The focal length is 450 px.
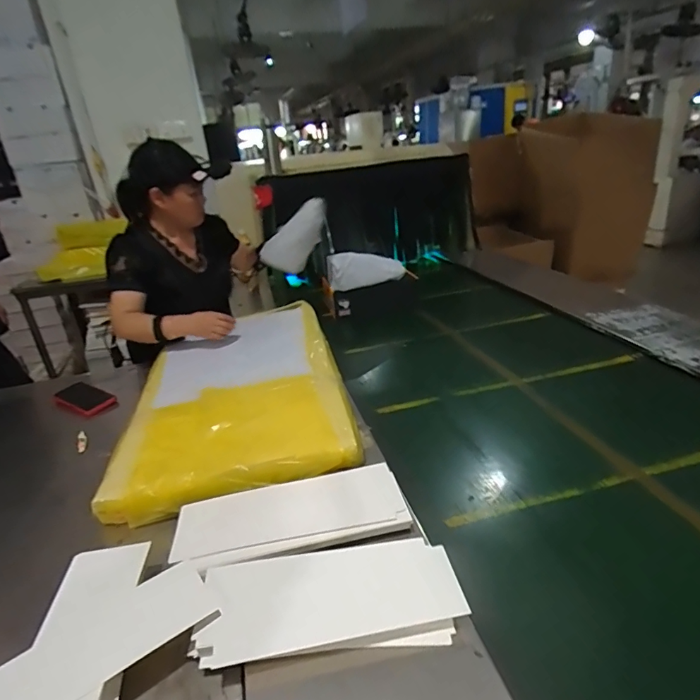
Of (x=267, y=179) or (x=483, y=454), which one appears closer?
(x=483, y=454)

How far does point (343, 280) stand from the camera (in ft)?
5.21

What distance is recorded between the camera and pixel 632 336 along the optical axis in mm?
1273

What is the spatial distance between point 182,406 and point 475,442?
0.69m

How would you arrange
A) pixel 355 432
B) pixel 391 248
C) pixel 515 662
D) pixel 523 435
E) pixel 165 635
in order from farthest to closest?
pixel 391 248, pixel 523 435, pixel 355 432, pixel 515 662, pixel 165 635

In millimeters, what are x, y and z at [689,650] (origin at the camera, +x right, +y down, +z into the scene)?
(409, 362, 546)

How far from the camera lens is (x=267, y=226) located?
90.70 inches

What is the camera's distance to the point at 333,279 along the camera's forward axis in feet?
5.17

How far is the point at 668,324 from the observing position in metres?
1.31

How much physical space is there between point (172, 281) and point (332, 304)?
0.55 metres

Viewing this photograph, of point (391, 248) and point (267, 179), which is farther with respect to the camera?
point (391, 248)

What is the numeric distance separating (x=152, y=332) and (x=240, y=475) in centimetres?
76.0

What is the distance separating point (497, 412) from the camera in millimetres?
1071

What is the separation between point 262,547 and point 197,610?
11.8 centimetres

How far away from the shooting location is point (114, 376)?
136.3 cm

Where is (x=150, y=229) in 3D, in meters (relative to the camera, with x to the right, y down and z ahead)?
(-0.632, -0.382, 1.438)

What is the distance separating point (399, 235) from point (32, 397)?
5.676 feet

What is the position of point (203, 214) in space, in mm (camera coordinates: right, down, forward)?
(-485, -450, 1503)

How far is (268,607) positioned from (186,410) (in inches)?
20.80

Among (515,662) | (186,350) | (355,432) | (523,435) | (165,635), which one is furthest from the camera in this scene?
(186,350)

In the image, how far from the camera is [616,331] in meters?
1.31

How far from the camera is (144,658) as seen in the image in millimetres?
504

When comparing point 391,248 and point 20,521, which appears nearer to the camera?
point 20,521
